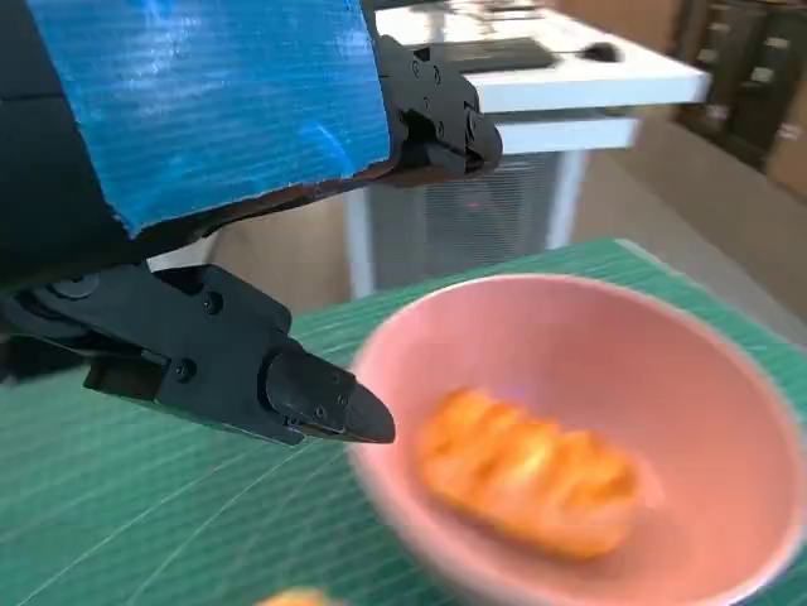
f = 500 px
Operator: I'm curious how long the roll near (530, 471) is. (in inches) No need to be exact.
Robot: 4 inches
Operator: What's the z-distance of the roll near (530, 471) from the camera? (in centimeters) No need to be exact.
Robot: 23 centimeters
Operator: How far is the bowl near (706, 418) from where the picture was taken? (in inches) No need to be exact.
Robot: 10 inches
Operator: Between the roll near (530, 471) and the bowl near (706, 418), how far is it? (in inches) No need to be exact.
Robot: 4 inches
